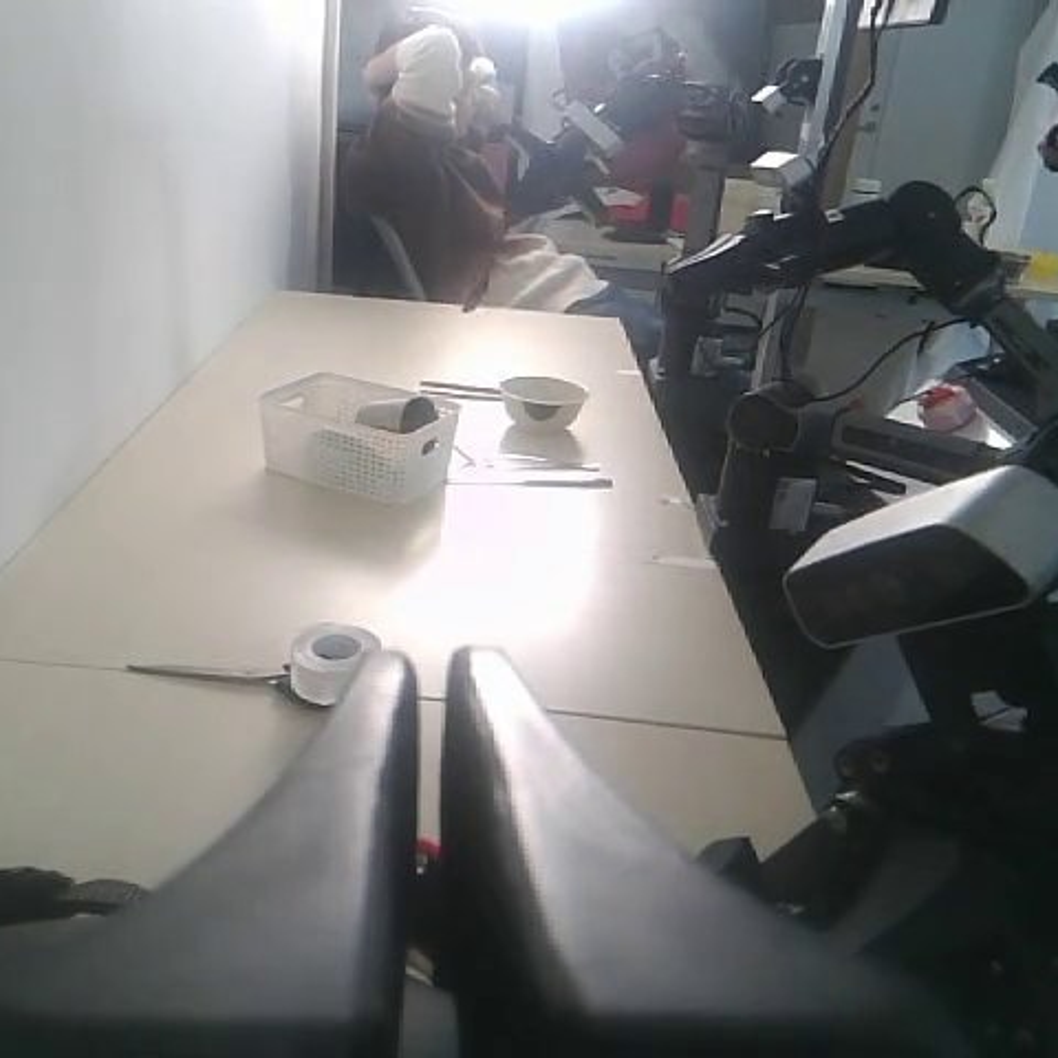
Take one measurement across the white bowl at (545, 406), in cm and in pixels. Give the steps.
Real span ~ 9.1 cm
Edges: (505, 405), (583, 405)
Span in pixels = 583 - 505 = 78 px
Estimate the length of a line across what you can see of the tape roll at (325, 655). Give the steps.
Real span ~ 6.0 cm
Edges: (298, 692), (352, 626)
Span in pixels = sqrt((352 - 298)**2 + (692 - 626)**2) = 85 px
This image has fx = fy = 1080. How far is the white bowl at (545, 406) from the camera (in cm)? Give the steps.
Depth = focal length * real span / span in pixels = 1080 * 9.1 / 78 = 126.0 cm
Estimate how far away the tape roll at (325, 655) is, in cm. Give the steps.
Depth = focal length * real span / span in pixels = 1080 * 6.0 / 85 = 76.2 cm
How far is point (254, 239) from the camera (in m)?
1.644
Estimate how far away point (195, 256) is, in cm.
134.5
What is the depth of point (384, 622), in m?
0.858
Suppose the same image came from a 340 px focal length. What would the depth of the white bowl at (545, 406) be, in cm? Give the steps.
Depth = focal length * real span / span in pixels = 340 * 9.1 / 78 = 39.7 cm
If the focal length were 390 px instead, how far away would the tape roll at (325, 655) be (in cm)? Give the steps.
Depth = focal length * real span / span in pixels = 390 * 6.0 / 85 = 27.5 cm
